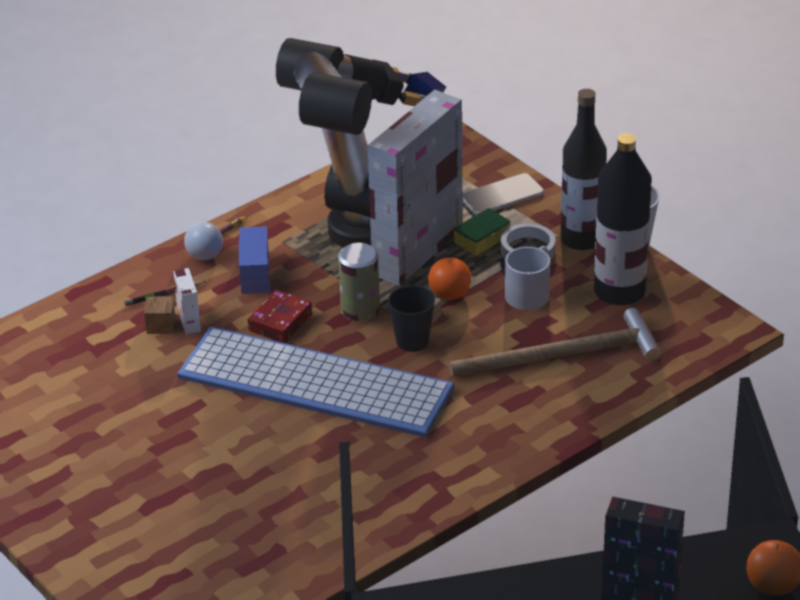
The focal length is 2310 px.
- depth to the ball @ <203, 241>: 3.99m
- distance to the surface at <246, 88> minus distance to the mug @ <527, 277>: 1.85m
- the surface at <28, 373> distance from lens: 3.80m
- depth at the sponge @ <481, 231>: 4.02m
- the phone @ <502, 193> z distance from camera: 4.16m
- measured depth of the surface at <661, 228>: 5.22m
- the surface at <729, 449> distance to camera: 4.63m
